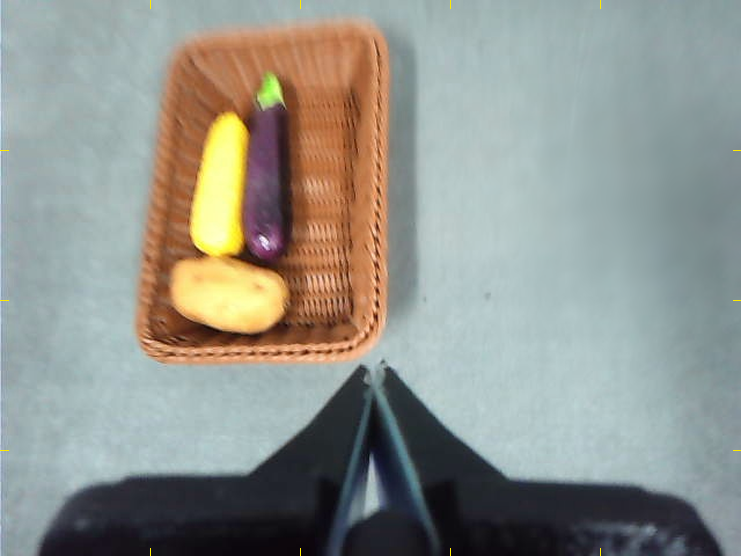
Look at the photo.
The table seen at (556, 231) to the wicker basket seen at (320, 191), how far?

Roughly 20.8 cm.

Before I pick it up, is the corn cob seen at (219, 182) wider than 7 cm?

No.

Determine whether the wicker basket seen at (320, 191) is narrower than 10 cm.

No.

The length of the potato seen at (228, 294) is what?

Roughly 8.9 cm.

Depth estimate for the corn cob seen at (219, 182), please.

Roughly 42.9 cm.

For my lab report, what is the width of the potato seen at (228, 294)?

Roughly 5.7 cm.

